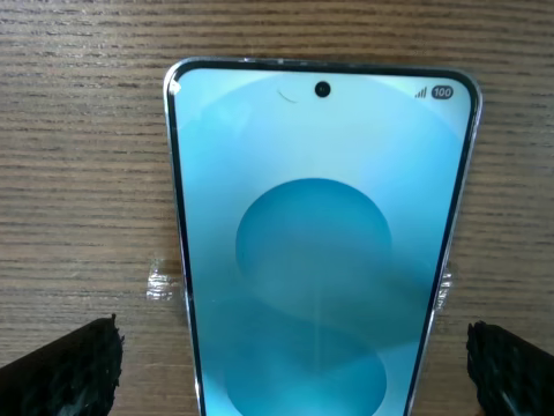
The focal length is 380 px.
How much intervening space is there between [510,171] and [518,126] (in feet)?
0.04

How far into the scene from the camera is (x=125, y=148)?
9.9cm

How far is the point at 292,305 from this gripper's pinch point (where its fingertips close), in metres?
0.01

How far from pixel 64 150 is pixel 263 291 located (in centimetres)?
6.4

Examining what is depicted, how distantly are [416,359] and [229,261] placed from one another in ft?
0.22

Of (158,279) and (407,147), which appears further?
(158,279)

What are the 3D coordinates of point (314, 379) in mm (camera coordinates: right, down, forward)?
(12, 53, 115)

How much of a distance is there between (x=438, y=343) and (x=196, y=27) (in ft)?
0.38

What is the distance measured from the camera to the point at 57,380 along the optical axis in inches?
2.94

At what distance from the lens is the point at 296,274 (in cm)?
10.0

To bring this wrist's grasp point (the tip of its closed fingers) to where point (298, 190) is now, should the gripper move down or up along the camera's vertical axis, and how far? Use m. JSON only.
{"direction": "up", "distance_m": 0.038}

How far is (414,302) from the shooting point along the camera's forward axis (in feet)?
0.34

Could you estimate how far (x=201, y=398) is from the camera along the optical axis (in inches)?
4.88

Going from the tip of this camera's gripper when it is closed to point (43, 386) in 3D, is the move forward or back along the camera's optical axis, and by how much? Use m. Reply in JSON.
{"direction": "back", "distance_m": 0.024}

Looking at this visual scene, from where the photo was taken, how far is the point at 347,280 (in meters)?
0.10

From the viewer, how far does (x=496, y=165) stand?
0.09 m

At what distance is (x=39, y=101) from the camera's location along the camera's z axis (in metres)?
0.10

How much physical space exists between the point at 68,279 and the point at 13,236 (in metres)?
0.02

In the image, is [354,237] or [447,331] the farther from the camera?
[447,331]

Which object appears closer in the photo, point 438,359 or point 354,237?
point 354,237

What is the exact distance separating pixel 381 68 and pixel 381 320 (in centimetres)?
6.8

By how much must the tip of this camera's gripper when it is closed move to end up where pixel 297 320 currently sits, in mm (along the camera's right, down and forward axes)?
(0, -2, 12)

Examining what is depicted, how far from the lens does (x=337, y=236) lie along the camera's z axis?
0.10m

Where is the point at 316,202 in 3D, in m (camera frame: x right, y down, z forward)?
(0.010, -0.001, 0.092)

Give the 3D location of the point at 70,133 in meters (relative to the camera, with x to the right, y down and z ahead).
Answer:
(-0.052, -0.019, 0.098)
